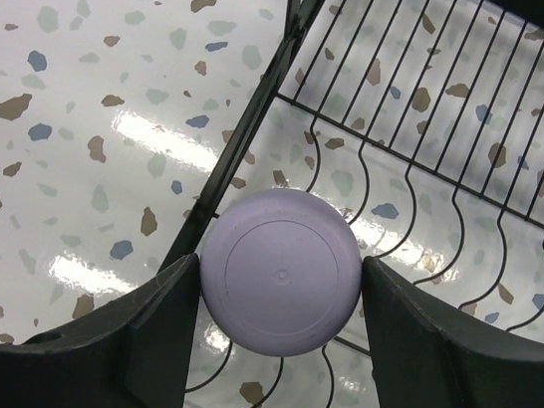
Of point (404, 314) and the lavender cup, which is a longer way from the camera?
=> lavender cup
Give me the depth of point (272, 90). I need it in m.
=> 0.236
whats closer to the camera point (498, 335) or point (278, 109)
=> point (498, 335)
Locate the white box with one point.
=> not in frame
